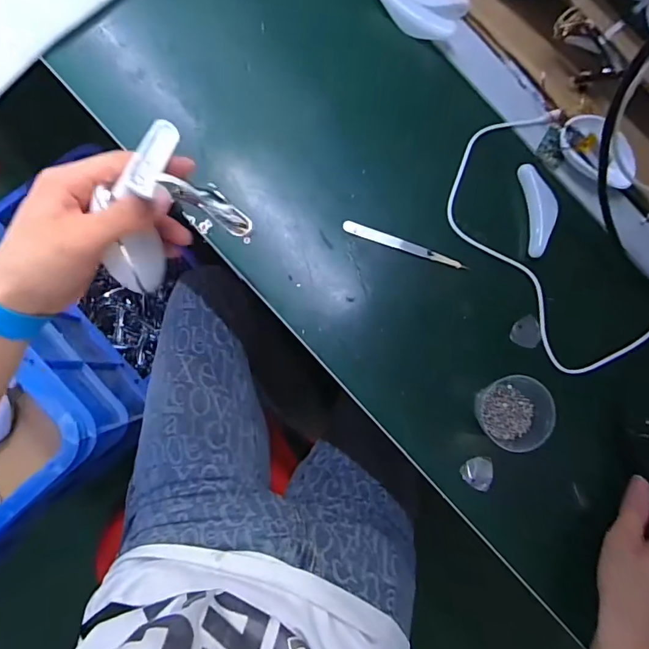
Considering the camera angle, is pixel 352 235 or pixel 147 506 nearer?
pixel 352 235

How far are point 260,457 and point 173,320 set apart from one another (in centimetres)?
22.6

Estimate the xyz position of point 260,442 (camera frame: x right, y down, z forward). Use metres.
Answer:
(-0.084, 0.156, 0.609)

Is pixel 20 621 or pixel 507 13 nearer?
pixel 507 13

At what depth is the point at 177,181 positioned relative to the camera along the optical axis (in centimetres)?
32.2

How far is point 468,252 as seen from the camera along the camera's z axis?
0.450m

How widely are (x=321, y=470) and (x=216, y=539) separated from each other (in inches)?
7.12

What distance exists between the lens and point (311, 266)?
1.449ft

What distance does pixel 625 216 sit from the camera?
467 mm

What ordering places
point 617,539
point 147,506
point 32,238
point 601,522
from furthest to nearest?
point 147,506 > point 601,522 > point 617,539 > point 32,238

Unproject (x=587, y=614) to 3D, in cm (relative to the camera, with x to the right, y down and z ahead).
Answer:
(24.3, 26.7, 41.8)

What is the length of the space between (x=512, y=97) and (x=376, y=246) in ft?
0.684

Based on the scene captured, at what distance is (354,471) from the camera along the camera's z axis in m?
0.630

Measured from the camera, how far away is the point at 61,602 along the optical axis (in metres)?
0.732

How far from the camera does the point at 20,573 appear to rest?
2.342 feet

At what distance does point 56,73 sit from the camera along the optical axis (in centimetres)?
44.5

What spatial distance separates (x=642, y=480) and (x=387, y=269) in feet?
0.996

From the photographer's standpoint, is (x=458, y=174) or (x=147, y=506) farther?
(x=147, y=506)

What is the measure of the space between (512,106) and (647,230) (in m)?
0.187

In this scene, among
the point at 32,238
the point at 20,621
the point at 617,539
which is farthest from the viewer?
the point at 20,621

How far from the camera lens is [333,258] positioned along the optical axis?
0.444 m

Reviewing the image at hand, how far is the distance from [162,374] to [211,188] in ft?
1.103

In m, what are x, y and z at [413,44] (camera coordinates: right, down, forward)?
(0.089, -0.282, 0.465)
